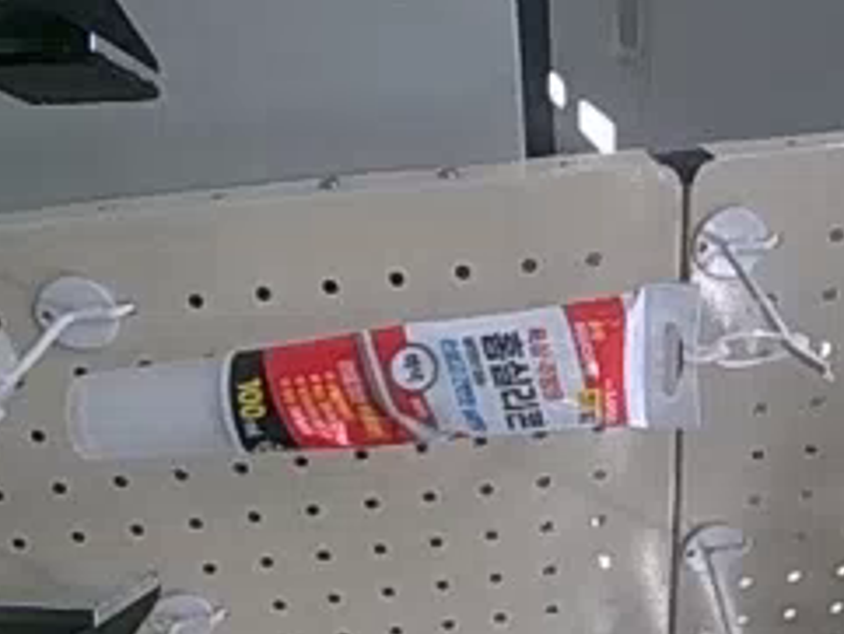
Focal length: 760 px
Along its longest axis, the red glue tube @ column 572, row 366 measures 8.0 in.
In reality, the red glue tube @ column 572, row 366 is 1.5 in wide.
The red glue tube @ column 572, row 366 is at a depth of 9.6 in.
